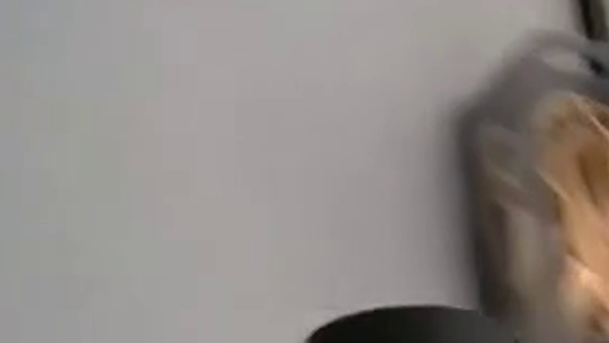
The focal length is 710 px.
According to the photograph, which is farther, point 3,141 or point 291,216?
point 291,216

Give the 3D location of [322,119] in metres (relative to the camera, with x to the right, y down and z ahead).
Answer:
(0.012, -0.030, 0.437)

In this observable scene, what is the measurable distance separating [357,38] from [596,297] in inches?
8.64

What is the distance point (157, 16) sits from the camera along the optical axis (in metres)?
0.419

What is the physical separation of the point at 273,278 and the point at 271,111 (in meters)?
0.098

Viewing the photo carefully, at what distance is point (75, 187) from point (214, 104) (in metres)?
0.088

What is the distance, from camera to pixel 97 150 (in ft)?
1.249

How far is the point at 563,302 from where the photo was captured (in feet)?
1.239

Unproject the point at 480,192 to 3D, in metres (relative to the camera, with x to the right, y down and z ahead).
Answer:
(0.111, 0.013, 0.443)

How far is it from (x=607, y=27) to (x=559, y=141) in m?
0.177

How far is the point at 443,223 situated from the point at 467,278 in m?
0.038

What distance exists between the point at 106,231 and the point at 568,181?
26.0cm

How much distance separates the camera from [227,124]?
0.413 meters

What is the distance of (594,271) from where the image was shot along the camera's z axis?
15.49 inches

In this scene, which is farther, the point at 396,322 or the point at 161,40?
the point at 161,40

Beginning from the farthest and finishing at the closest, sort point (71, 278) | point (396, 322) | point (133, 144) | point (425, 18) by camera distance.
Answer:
1. point (425, 18)
2. point (133, 144)
3. point (71, 278)
4. point (396, 322)

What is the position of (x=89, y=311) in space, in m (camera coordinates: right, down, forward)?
(-0.099, 0.066, 0.351)

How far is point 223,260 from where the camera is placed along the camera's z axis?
1.259 feet

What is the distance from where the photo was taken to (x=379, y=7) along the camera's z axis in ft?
1.587

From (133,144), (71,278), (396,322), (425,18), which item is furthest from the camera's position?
(425,18)

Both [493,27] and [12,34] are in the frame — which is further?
[493,27]

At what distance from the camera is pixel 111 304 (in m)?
0.356

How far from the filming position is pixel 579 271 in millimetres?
382
